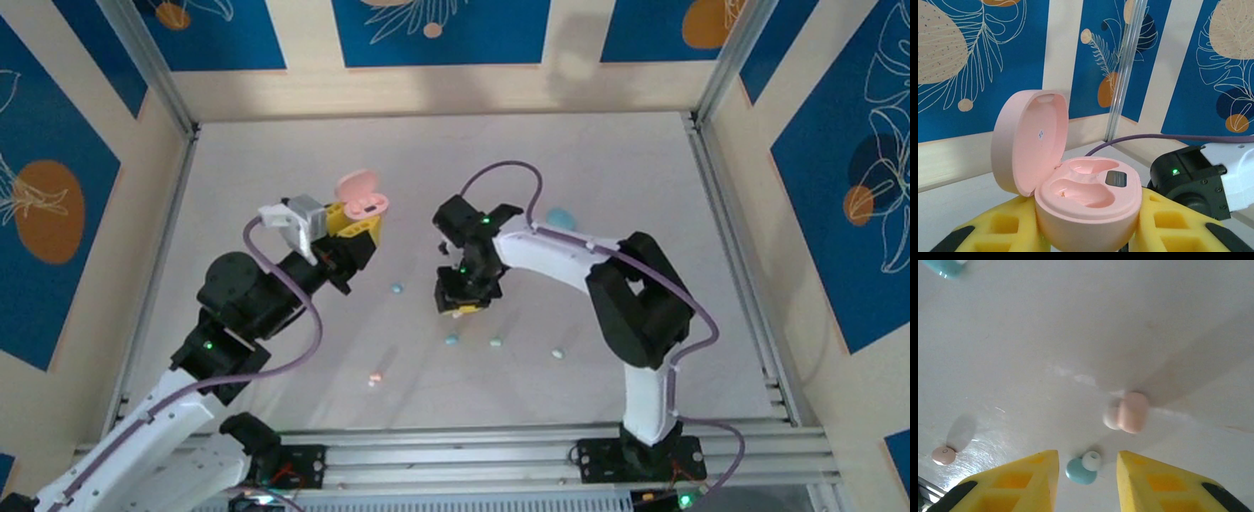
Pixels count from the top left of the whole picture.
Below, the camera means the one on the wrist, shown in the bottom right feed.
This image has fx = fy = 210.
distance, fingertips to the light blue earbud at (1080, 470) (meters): 0.048
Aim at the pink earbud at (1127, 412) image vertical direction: up
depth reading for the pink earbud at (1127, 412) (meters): 0.106
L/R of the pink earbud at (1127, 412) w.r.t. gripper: right
